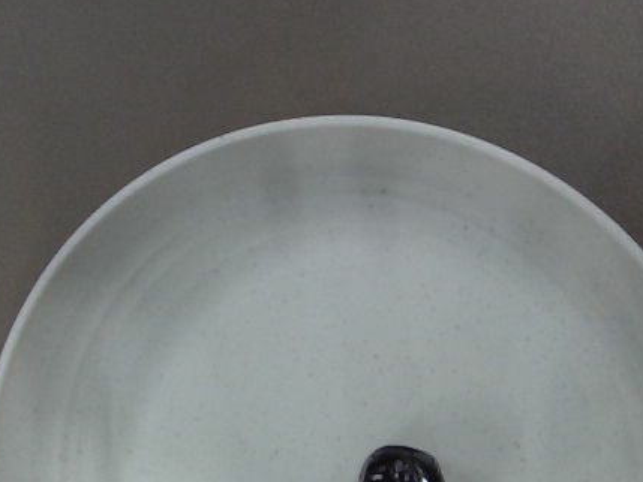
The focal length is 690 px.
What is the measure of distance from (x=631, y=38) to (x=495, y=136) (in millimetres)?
47

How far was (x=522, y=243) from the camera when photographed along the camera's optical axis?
0.608 feet

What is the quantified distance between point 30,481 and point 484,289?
0.458 ft

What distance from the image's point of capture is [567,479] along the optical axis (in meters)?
0.184

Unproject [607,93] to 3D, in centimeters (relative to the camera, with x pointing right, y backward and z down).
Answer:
(8.2, -19.7, -4.2)

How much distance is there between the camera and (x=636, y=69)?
0.196 m

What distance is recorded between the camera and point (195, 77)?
22.5 cm

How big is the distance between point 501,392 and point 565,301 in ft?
0.101

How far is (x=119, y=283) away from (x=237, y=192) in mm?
44

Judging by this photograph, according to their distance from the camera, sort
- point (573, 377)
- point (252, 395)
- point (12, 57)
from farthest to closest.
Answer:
point (12, 57) > point (252, 395) > point (573, 377)

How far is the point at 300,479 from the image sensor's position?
0.200m

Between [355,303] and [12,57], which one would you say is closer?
[355,303]

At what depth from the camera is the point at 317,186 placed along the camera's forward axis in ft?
0.648

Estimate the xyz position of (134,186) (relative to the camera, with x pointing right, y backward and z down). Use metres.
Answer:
(-0.051, -0.192, -0.015)

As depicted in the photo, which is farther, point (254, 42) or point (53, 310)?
point (254, 42)

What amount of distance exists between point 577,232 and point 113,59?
15.7 centimetres

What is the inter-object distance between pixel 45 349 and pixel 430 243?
0.114m

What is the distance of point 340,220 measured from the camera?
0.662ft

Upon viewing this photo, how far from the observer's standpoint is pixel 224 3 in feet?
0.738

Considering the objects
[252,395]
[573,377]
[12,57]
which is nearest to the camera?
[573,377]

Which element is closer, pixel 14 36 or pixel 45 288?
pixel 45 288

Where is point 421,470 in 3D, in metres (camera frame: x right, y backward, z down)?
(0.026, -0.181, 0.061)

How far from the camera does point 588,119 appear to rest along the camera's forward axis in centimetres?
19.8
